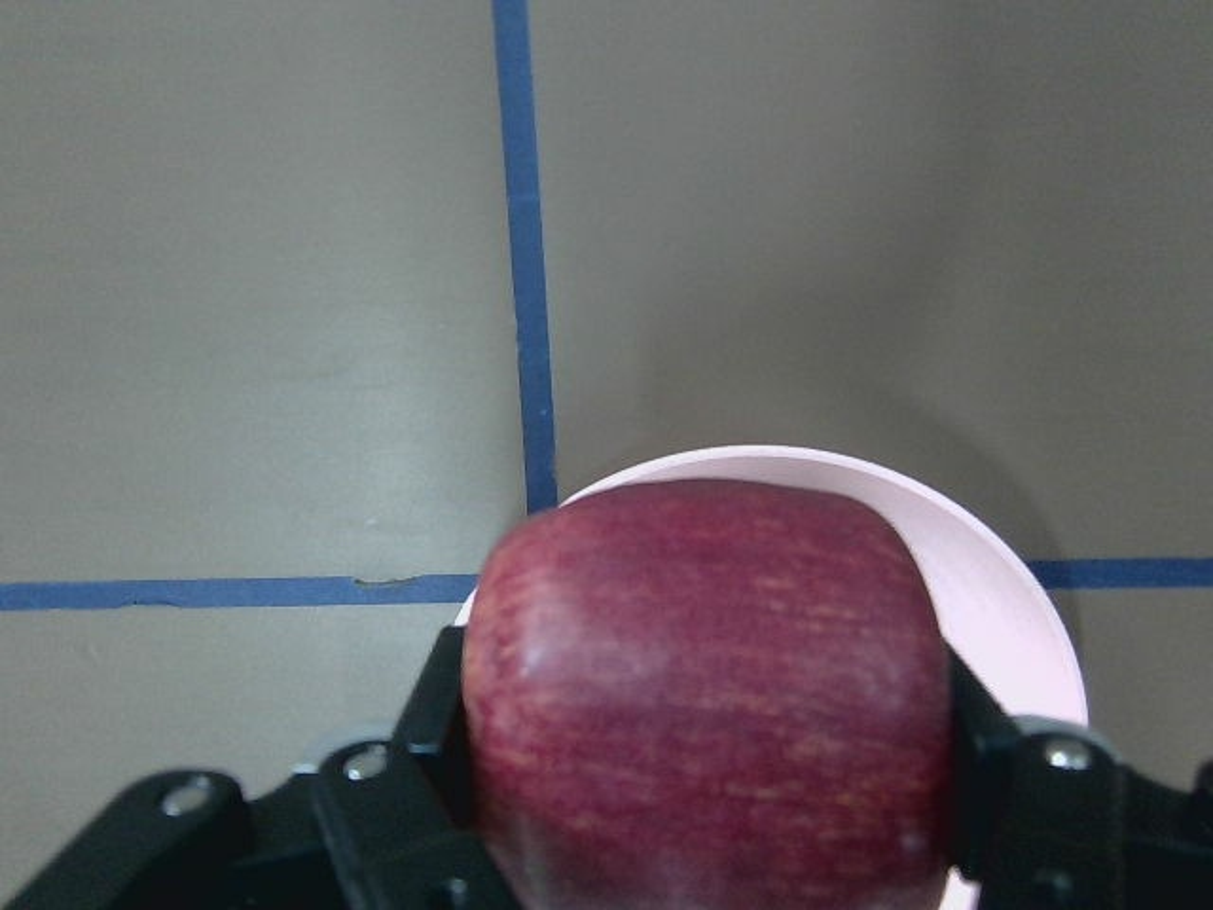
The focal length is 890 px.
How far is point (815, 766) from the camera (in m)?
0.11
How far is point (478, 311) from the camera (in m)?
0.27
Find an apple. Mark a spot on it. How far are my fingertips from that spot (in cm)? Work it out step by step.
Where the fingertips would meet: pixel (685, 667), depth ~ 15.9 cm
Apple: pixel (706, 662), depth ~ 11.4 cm
Forward = object depth - fingertip depth = 11.4 - 15.9 = -4.5 cm
Right of the fingertips ~ -0.1 cm
Down from the fingertips ~ -1.2 cm
Distance = sqrt(forward**2 + right**2 + down**2) = sqrt((-4.5)**2 + (-0.1)**2 + (-1.2)**2) = 4.7 cm
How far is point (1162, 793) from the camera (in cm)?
9.9
